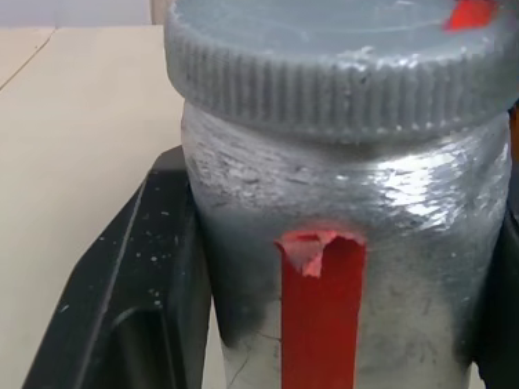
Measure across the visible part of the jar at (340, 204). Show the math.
Actual size ≈ 3.9 cm
Edges: (196, 204), (505, 204)
Size in the image = 505 − 196 = 309 px
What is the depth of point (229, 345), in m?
0.080
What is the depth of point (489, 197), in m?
0.064
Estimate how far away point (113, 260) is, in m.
0.066
